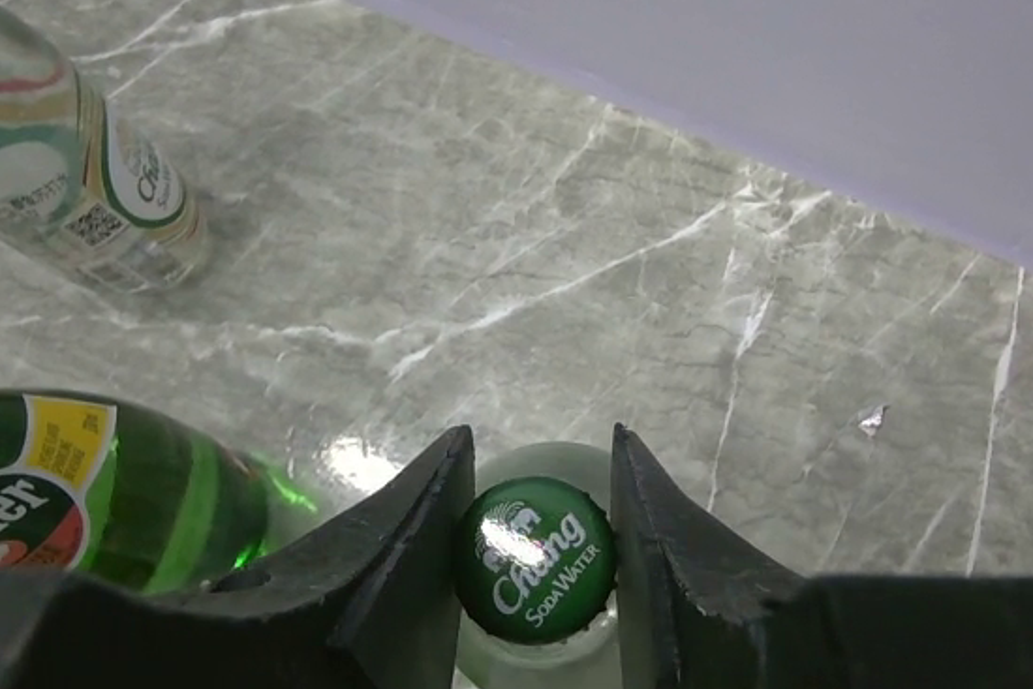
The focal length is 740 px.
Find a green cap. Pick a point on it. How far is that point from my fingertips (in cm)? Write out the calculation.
Where the fingertips would meet: pixel (539, 448), depth ≈ 14.9 cm
Green cap: pixel (534, 562), depth ≈ 10.6 cm
Forward = object depth − fingertip depth = 10.6 − 14.9 = -4.3 cm
Right of the fingertips ≈ 0.1 cm
Down from the fingertips ≈ 1.1 cm
Straight-line distance = √(forward² + right² + down²) = √((-4.3)² + 0.1² + 1.1²) = 4.4 cm
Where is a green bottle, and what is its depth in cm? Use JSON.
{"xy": [104, 487], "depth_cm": 19.6}
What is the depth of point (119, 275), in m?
0.30
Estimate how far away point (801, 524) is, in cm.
28.0
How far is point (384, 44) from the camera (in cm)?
36.7
